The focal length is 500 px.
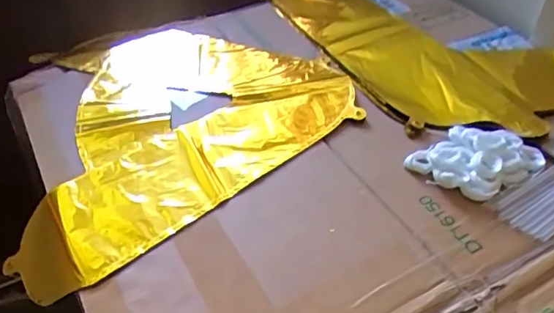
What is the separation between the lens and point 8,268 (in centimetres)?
42.3

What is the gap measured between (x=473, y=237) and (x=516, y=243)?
0.107 ft

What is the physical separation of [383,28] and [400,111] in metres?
0.185

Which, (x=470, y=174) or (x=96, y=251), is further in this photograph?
(x=470, y=174)

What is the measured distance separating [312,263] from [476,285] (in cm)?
12.3

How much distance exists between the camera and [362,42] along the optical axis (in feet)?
2.110

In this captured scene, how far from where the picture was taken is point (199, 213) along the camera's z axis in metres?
0.424

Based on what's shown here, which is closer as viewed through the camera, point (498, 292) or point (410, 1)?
point (498, 292)

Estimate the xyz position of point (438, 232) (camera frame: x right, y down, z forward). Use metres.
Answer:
(0.133, 0.063, 0.417)

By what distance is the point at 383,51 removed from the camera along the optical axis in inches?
24.96

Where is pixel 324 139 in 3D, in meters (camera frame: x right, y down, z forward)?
(0.047, -0.017, 0.493)

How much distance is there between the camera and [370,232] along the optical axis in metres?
0.413

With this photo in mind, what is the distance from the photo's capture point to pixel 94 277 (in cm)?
38.8

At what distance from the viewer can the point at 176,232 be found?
16.03 inches

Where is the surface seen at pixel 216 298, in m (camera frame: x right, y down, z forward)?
(-0.044, 0.104, 0.366)

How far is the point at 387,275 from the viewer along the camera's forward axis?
0.382 metres

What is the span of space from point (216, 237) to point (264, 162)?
0.319 feet

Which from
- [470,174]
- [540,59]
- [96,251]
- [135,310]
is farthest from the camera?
[540,59]

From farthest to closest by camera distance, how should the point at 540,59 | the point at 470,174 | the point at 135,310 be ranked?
the point at 540,59, the point at 470,174, the point at 135,310

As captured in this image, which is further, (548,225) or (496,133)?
(496,133)

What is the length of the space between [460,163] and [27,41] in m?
0.655

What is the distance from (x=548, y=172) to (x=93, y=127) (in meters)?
0.448

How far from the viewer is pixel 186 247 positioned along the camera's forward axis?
40.2cm
